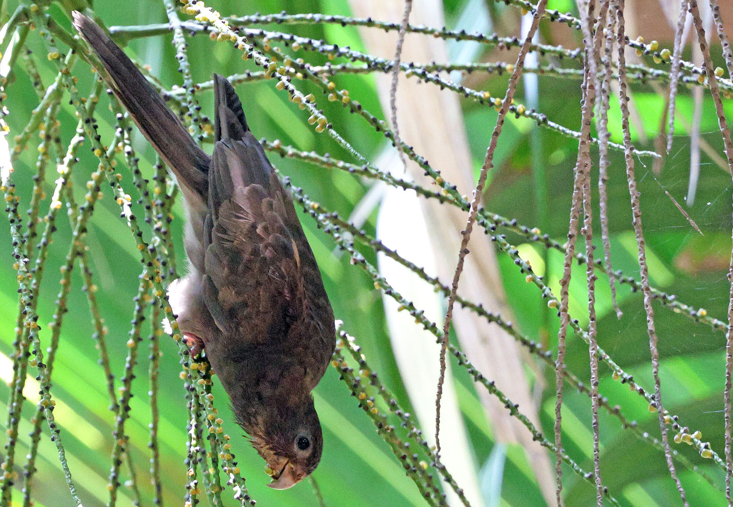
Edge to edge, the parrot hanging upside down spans 0.087 meters.
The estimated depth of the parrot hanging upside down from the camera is 0.592 meters.
